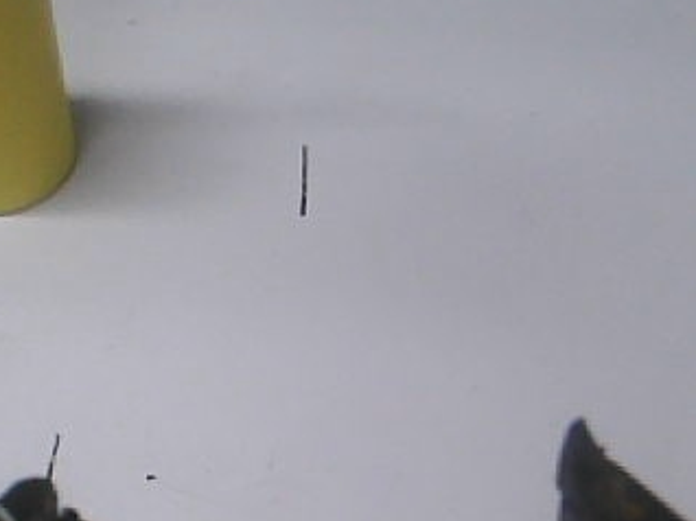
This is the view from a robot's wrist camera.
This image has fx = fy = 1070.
If you measured straight from the surface at <445, 18> to the surface at <279, 432> with a ruler, what would you get?
[A] 45.9 cm
[B] 91.5 cm
[C] 23.1 cm
[D] 11.6 cm

C

If you measured straight from the surface at <449, 217> to the surface at <605, 311> with a ruler, what would you get?
[A] 4.4 cm
[B] 7.2 cm
[C] 11.7 cm

B

If you measured straight from the surface at <5, 27> to the surface at <189, 311> with a ruler, what would you get?
[A] 12.4 cm
[B] 7.0 cm
[C] 22.1 cm
[D] 39.2 cm

A

The surface at <605, 311> is how far from the camera?
[A] 24.0 cm
[B] 134.8 cm
[C] 75.8 cm
[D] 42.6 cm

D

how far away is the surface at <5, 27> from the camera in this shot
[A] 34.9 cm
[B] 18.6 cm

A

From the camera's point of view, which is nearer: the surface at <279, 432> or the surface at <198, 176>?
[A] the surface at <279, 432>
[B] the surface at <198, 176>

A

Tell me the distance between the camera and the surface at <445, 18>.
[A] 111.2 cm
[B] 51.4 cm

B

How far away does the surface at <449, 217> sit from the point where this was shot?
[A] 11.3 cm
[B] 44.6 cm
[C] 22.5 cm
[D] 88.5 cm

B

